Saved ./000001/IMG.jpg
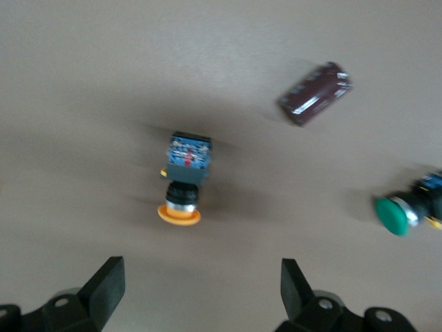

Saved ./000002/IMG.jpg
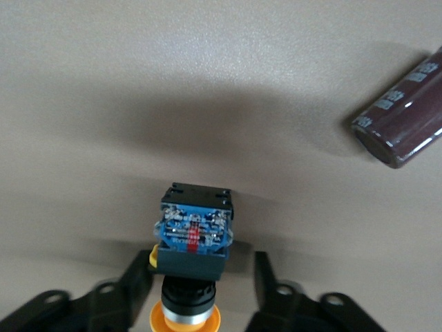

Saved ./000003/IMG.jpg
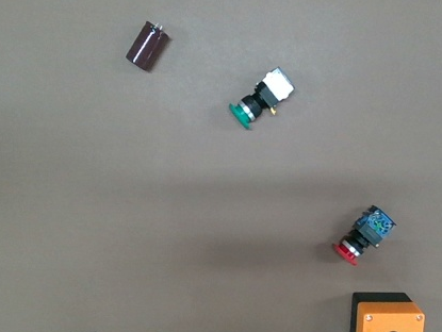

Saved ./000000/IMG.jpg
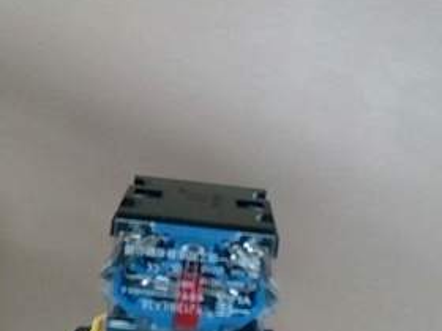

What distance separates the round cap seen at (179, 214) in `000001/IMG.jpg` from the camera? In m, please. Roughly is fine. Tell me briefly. Looks like 0.24 m.
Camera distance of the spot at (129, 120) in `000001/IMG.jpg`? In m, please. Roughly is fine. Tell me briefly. Roughly 0.24 m from the viewpoint.
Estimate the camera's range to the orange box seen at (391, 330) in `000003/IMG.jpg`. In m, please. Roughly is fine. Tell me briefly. Around 0.50 m.
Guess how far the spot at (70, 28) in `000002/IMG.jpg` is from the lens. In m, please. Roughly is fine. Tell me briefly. Approximately 0.12 m.
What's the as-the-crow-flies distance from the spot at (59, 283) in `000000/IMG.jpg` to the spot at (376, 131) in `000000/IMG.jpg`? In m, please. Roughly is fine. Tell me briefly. ~0.25 m
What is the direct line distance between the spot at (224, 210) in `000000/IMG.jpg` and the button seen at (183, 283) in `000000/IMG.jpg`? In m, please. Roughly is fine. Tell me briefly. About 0.02 m, straight-line.
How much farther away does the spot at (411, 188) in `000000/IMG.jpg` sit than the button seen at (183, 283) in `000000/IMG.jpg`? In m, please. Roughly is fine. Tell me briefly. The spot at (411, 188) in `000000/IMG.jpg` is 0.29 m farther back.
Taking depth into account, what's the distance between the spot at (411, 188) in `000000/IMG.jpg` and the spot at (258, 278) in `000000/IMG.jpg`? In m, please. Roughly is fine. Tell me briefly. Best guess: 0.32 m.
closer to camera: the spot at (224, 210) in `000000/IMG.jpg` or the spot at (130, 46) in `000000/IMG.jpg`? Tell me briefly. Closer: the spot at (224, 210) in `000000/IMG.jpg`
